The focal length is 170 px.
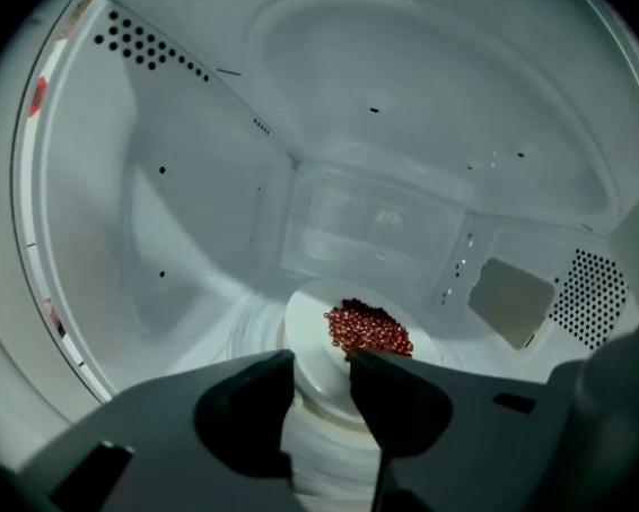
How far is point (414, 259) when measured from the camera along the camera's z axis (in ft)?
0.85

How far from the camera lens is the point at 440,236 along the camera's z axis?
24.0 cm

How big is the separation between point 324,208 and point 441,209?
7.26 inches

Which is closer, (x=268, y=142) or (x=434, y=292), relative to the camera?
(x=268, y=142)

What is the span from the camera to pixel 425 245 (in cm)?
24.9

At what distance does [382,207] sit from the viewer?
242 millimetres

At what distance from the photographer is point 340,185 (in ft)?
0.79

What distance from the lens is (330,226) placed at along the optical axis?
262 mm

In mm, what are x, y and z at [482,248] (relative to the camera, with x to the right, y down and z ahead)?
(237, -16, 190)

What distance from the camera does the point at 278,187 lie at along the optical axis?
210 mm

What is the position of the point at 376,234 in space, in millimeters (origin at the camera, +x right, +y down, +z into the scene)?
(88, -34, 256)

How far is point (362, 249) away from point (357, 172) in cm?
11.6

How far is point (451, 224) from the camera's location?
0.23 meters

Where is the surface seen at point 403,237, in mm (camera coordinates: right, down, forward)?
(132, -30, 251)

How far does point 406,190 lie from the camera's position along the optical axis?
22.7 cm

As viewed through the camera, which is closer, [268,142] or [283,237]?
[268,142]

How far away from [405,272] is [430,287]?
5.7 cm

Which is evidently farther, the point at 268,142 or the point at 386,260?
the point at 386,260

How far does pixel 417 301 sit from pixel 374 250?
0.415 ft

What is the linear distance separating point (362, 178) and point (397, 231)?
9.6 centimetres

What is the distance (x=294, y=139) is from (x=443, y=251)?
0.890 ft
